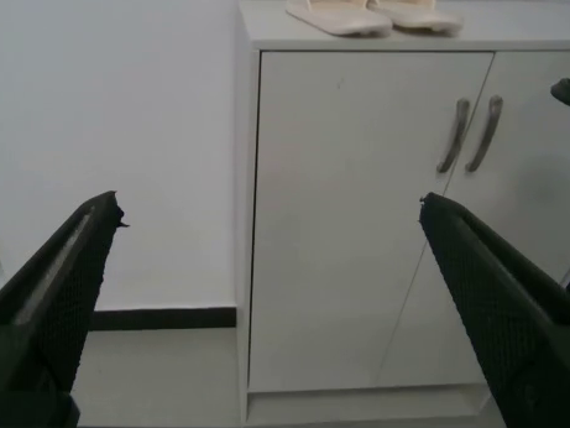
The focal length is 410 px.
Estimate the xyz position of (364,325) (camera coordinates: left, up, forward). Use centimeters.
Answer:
(-11.8, -17.1, 63.6)

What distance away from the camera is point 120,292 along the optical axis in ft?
2.761

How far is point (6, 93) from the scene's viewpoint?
0.591 meters

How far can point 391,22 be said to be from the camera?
39.4 centimetres

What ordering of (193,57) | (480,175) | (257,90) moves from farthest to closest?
1. (193,57)
2. (480,175)
3. (257,90)

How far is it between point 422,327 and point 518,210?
0.743 ft

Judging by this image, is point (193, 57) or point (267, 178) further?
point (193, 57)

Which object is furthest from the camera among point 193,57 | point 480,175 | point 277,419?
point 277,419

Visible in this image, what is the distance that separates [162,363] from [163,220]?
0.327 meters

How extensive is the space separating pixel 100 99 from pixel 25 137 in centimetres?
14.8

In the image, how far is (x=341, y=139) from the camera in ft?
1.447

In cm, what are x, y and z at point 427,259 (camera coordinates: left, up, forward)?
(-18.7, -6.1, 56.9)

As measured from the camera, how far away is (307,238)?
0.511 m

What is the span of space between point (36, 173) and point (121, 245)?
0.669ft

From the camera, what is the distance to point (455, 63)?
1.379ft

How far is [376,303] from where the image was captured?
0.610 meters

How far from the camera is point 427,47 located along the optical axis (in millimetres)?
406

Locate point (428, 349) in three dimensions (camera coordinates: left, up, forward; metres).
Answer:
(-0.235, -0.225, 0.701)

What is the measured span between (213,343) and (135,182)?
0.420m

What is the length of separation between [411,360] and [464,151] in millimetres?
400

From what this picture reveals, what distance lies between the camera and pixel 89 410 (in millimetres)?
750

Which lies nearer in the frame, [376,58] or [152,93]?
[376,58]

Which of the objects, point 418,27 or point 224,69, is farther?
point 224,69
